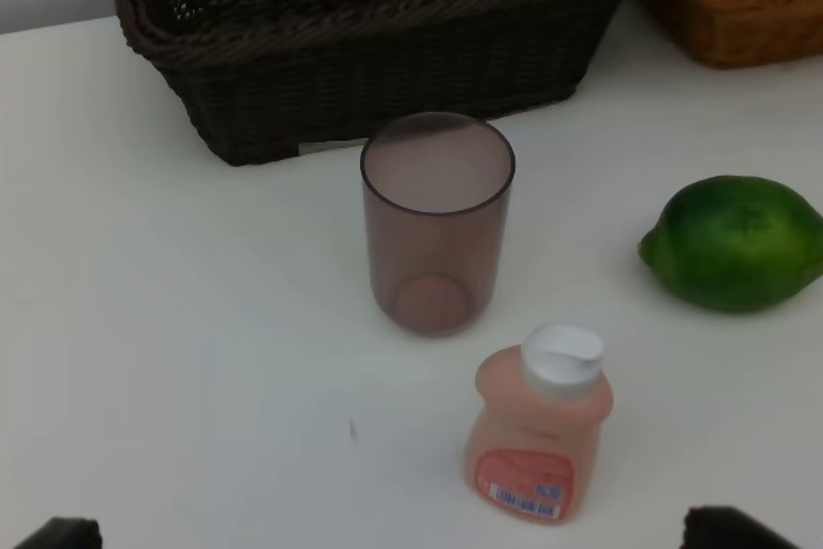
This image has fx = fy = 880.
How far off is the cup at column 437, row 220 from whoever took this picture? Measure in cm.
Approximately 37.3 centimeters.

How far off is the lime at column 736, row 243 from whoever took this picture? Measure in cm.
Approximately 42.1 centimeters.

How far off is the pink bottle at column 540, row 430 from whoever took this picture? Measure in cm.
Approximately 33.1 centimeters.

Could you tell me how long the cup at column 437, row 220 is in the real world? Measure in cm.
I make the cup at column 437, row 220 about 11.4 centimeters.

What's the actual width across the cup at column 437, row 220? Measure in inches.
About 2.5 inches across.

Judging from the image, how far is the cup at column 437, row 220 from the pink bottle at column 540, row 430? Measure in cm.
That's roughly 10.0 centimeters.

